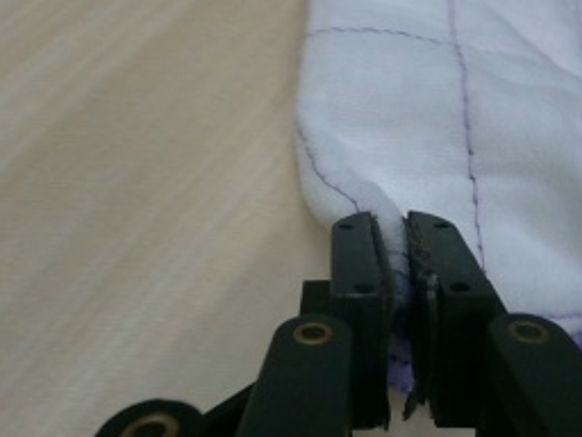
Would pixel (x=3, y=12) be farther from the viewpoint than the cloth at (x=551, y=139)? (Y/N)
Y.

Would pixel (x=462, y=142) be farther from the viewpoint than pixel (x=555, y=67)? (Y/N)
N.

Would pixel (x=283, y=372) be farther from the viewpoint than pixel (x=239, y=281)? (Y/N)
N.

Would pixel (x=321, y=322) be farther from the viewpoint than pixel (x=205, y=124)? (Y/N)
N.

Estimate the distance that separates the cloth at (x=551, y=139) and pixel (x=321, y=322). (Unit: cm) Tell me briefly.
About 8.1 centimeters apart.

How far is pixel (x=283, y=372) from pixel (x=205, y=124)? (Unit: cm) Tell me briefly.
roughly 9.0 centimeters

